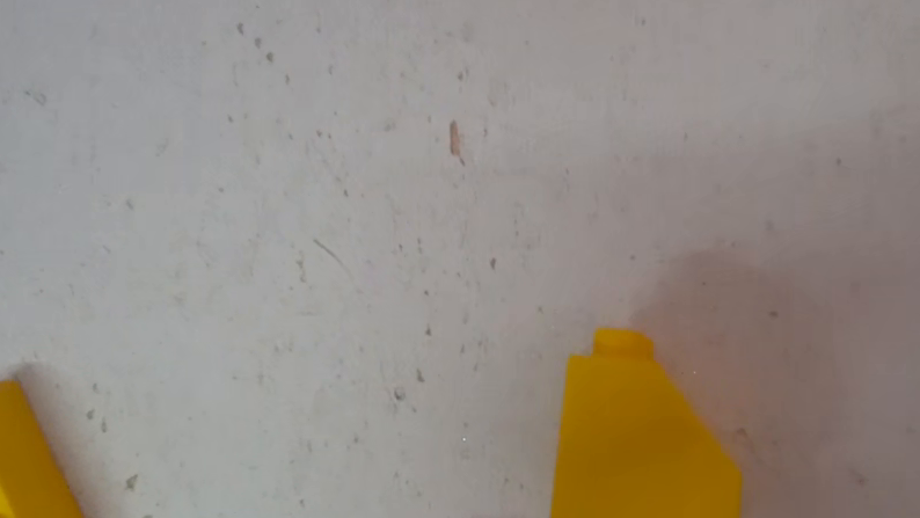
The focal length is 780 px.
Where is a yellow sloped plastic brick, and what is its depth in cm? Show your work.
Location: (645, 452)
Endpoints: (560, 430), (724, 450)
Span in pixels = sqrt((724 - 560)^2 + (450 - 430)^2) = 165 px
Real span: about 2.9 cm
Distance from the camera = focal length * real span / span in pixels = 780 * 2.9 / 165 = 13.7 cm
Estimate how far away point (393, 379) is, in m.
0.181
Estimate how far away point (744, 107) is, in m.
0.163
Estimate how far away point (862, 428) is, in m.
0.155
